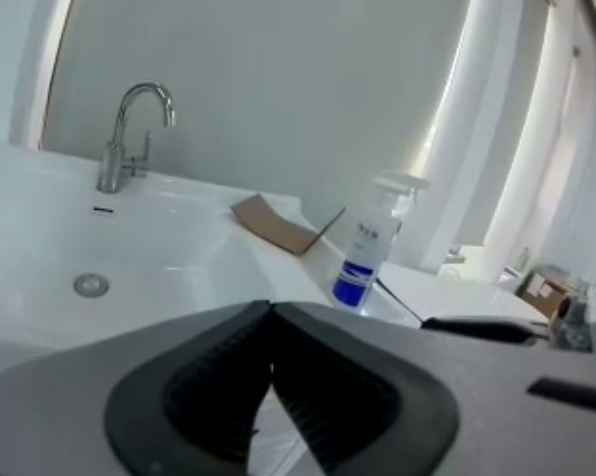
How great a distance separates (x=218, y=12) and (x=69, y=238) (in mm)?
724

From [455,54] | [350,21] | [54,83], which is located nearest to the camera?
[54,83]

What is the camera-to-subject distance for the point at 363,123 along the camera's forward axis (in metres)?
1.076

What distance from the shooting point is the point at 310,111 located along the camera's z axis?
37.05 inches

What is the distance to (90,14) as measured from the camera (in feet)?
1.619

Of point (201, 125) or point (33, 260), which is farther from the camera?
point (201, 125)

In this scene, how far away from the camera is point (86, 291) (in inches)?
18.65

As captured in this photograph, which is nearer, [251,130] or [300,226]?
[300,226]

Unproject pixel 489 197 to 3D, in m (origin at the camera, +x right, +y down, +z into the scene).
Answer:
(1.324, -0.219, 1.808)

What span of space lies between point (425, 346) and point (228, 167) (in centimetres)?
90.3

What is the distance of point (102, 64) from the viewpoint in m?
0.577

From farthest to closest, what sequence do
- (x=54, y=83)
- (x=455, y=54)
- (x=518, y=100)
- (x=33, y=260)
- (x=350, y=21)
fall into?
(x=518, y=100) → (x=455, y=54) → (x=350, y=21) → (x=54, y=83) → (x=33, y=260)

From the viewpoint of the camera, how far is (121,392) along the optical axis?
0.054m

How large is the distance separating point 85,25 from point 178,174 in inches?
20.54

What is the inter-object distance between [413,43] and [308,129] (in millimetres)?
634

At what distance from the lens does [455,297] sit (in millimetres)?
1215

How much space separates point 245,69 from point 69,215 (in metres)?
0.640

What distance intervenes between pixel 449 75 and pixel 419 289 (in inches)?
40.46

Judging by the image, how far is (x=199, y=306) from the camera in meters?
0.562

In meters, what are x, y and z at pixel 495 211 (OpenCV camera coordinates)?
(1.460, -0.135, 1.942)

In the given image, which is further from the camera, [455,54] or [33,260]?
[455,54]

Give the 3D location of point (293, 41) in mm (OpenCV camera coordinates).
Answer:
(-5, -632, 787)

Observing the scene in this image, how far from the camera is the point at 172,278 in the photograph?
596mm
